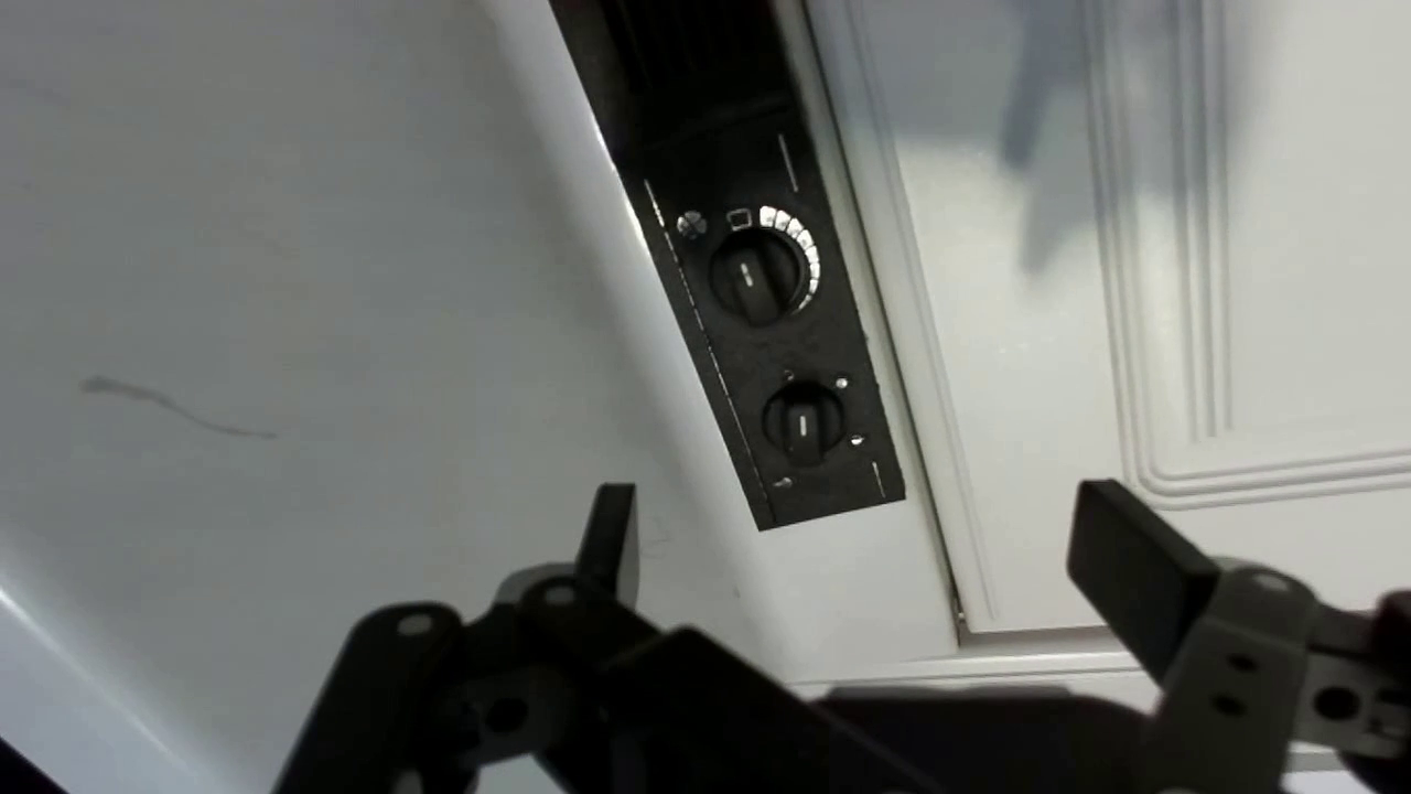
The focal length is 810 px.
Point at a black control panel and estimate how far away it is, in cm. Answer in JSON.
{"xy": [771, 352], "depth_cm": 23.8}
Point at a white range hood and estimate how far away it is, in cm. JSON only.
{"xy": [387, 310], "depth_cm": 17.5}
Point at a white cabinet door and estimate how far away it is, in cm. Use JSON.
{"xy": [1024, 385], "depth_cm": 24.4}
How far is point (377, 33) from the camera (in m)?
0.171
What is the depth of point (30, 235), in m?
0.126
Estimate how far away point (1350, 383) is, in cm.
22.6
